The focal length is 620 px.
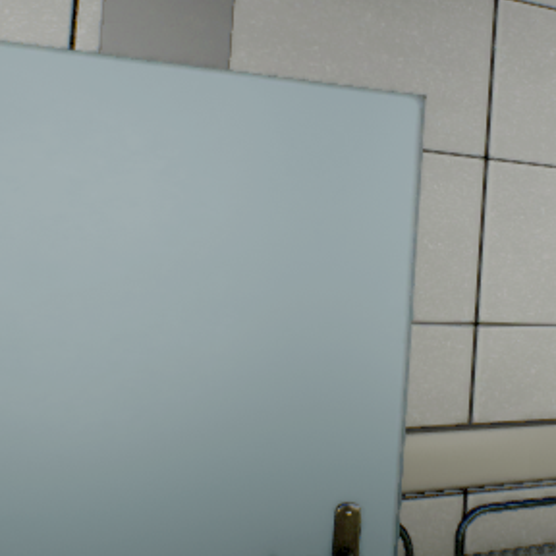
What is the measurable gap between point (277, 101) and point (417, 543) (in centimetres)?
128

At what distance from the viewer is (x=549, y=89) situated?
1750mm

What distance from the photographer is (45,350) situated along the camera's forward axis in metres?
1.38

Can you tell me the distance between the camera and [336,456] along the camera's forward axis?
148 cm

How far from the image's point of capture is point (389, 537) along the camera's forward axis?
152cm

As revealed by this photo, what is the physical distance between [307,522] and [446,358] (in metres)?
0.59

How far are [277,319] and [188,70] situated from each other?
1.93 ft

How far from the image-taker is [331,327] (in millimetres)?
1453

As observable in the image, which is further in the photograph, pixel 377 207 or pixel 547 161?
pixel 547 161

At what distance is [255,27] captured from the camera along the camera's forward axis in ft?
5.08

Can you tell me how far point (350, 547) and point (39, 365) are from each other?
799 millimetres

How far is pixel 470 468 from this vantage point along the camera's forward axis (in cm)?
176

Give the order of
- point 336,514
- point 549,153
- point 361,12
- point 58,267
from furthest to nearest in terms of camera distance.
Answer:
point 549,153 → point 361,12 → point 336,514 → point 58,267

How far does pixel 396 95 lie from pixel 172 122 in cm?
52

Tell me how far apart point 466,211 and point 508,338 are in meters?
0.41

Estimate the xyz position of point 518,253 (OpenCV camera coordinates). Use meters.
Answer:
(0.73, -0.08, 1.78)

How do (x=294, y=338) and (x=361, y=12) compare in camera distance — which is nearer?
(x=294, y=338)

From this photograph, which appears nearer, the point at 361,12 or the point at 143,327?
the point at 143,327

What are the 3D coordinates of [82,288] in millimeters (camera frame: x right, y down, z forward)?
(-398, 13, 1374)

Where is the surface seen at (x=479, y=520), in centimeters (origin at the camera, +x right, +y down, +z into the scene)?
(60, 70, 183)

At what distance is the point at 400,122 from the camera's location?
1.43m

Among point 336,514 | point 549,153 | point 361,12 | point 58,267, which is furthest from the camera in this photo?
point 549,153

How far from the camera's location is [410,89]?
1654 mm
